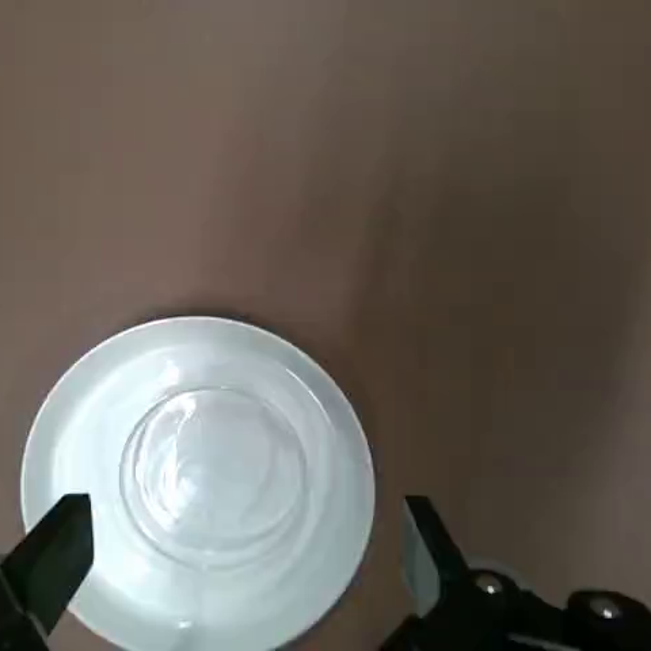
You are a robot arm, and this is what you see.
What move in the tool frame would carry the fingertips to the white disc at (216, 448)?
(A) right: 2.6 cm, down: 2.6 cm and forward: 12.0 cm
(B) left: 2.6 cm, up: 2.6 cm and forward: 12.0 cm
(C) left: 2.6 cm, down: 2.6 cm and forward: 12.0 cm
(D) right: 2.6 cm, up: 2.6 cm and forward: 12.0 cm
C
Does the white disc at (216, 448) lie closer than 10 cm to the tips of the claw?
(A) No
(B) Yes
A
